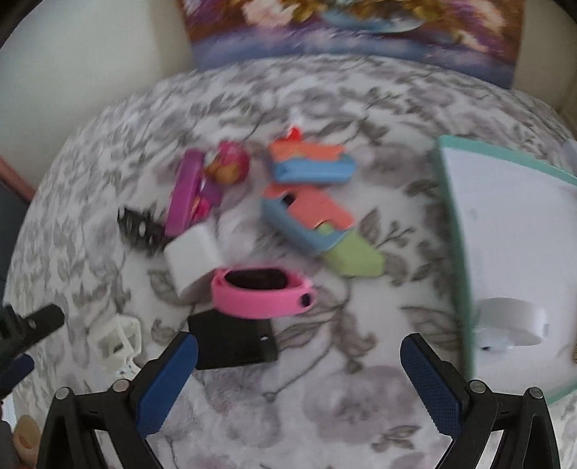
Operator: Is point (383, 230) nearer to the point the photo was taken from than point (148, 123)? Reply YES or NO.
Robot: YES
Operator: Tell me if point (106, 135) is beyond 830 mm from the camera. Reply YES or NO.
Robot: NO
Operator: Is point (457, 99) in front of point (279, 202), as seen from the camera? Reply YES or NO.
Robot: NO
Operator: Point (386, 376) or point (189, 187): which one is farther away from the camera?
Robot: point (189, 187)
